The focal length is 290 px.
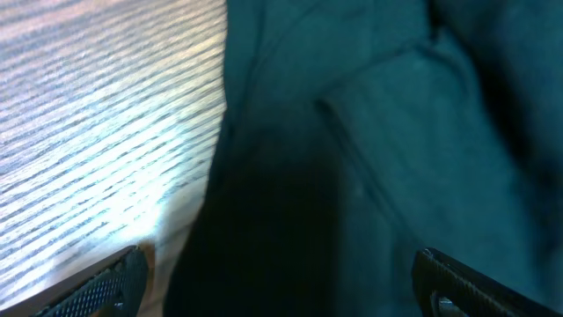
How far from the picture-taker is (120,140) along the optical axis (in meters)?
0.10

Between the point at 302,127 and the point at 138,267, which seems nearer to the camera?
the point at 138,267

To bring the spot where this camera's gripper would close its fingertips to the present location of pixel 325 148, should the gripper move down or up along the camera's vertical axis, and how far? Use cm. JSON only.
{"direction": "up", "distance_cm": 3.9}

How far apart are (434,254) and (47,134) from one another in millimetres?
134

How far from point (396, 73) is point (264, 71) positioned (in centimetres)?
6.2

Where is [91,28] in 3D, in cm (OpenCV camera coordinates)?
(-7.1, -4.9, 10.7)

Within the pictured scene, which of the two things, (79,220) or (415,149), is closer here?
(79,220)

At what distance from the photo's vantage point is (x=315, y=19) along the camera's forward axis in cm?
12.8

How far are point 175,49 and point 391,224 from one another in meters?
0.11

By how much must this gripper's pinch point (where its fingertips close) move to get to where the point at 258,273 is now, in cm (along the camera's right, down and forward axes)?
(-0.7, 0.8, 1.0)

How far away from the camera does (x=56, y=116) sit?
10.1 cm

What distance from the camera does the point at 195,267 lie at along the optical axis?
102mm

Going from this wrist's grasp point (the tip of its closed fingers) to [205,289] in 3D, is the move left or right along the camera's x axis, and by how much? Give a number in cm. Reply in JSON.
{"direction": "left", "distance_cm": 2.6}

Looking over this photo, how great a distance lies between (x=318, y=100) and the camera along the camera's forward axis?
12.1cm

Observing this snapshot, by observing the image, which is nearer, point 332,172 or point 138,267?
point 138,267

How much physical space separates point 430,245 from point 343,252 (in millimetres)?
41

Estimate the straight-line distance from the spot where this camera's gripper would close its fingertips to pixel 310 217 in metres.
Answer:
0.03

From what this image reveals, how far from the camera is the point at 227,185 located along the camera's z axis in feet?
0.36

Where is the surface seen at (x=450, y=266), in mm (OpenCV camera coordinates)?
(47, 30, 77)

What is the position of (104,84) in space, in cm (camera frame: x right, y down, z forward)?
(-6.5, -2.7, 10.6)

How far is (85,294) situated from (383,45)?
143 millimetres

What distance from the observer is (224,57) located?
11.8cm

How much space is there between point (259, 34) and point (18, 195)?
0.349 ft

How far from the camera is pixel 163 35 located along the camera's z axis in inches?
4.47

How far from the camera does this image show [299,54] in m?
0.12
